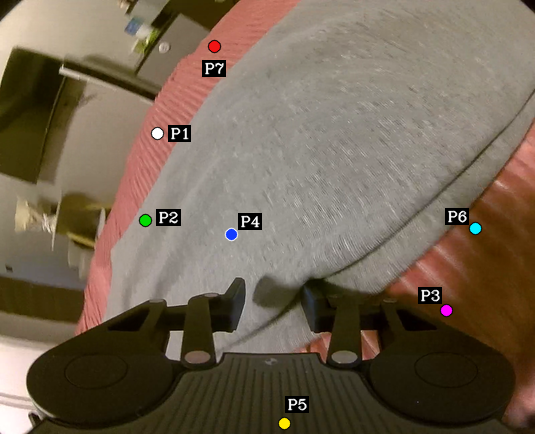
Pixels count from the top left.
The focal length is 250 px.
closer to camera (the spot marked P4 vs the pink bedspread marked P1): The spot marked P4.
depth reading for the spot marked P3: 96 mm.
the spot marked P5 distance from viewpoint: 38 mm.
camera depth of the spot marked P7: 334 mm.
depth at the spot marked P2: 315 mm.
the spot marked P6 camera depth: 93 mm.
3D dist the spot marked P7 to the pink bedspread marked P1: 184 mm.
